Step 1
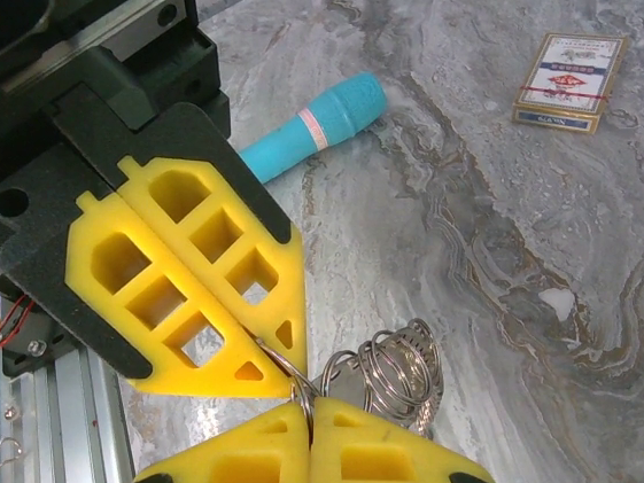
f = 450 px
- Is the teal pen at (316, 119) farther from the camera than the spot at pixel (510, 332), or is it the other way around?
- The teal pen at (316, 119) is the more distant one.
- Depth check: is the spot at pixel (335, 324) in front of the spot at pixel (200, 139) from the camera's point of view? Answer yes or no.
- No.
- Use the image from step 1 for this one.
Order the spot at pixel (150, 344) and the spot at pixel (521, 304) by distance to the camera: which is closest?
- That's the spot at pixel (150, 344).
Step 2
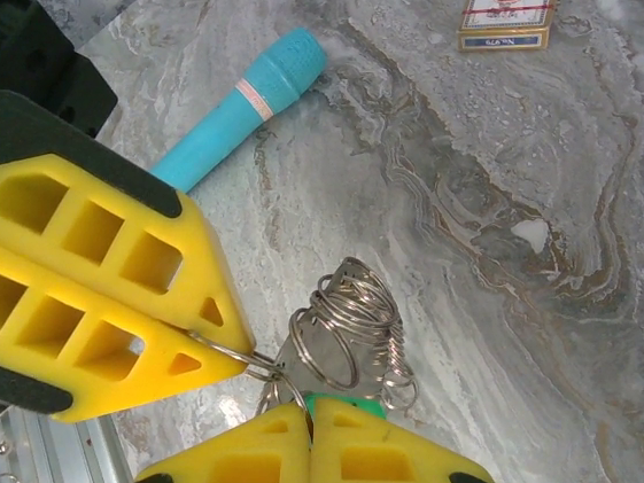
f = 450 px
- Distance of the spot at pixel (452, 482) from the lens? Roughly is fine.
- Maybe 6cm.
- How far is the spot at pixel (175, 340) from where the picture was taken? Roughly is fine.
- Close to 9cm.
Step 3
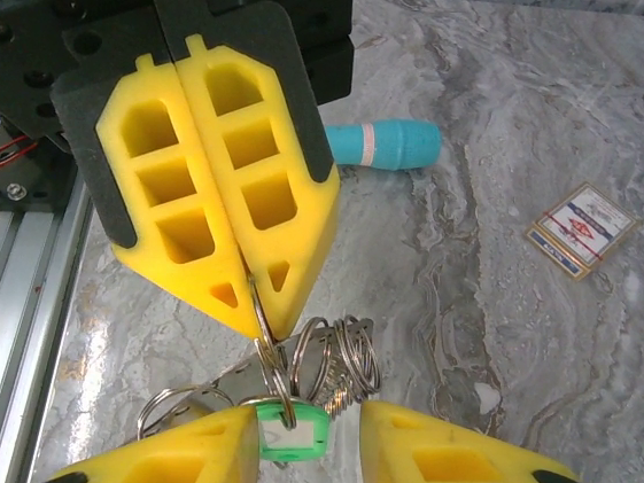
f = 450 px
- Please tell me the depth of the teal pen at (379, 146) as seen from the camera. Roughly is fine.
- It's about 39cm away.
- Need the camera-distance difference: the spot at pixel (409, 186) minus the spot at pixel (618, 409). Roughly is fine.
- The spot at pixel (409, 186) sits 9cm further back.
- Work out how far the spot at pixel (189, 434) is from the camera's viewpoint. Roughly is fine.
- Depth: 8cm.
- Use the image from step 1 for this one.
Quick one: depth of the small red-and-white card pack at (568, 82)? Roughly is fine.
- 35cm from the camera.
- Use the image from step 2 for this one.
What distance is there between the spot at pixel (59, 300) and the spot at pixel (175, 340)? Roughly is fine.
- Roughly 2cm in a straight line.
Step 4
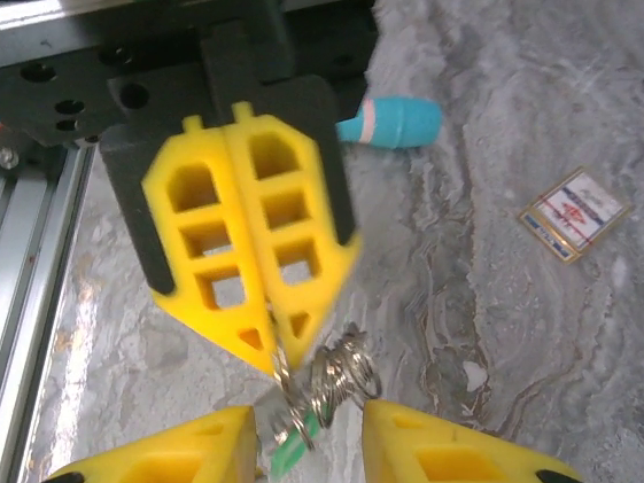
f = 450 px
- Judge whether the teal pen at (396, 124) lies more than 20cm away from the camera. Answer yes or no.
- Yes.
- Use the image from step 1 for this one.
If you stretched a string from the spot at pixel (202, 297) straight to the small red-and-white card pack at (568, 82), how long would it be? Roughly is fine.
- Roughly 35cm in a straight line.
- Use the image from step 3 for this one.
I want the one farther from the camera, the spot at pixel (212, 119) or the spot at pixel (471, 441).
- The spot at pixel (212, 119) is the more distant one.
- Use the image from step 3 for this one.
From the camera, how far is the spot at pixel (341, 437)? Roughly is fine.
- 28cm from the camera.
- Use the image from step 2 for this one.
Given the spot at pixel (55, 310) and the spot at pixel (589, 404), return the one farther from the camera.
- The spot at pixel (589, 404).
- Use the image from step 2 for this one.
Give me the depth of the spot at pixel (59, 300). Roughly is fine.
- The camera is 8cm from the spot at pixel (59, 300).
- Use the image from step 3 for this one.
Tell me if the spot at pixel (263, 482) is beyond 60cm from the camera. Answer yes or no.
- No.
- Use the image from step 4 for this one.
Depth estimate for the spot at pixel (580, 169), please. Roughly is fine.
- Depth: 43cm.
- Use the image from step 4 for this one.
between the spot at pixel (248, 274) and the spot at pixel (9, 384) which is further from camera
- The spot at pixel (9, 384) is the more distant one.
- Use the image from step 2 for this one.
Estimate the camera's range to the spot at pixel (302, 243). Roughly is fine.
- I'd estimate 31cm.
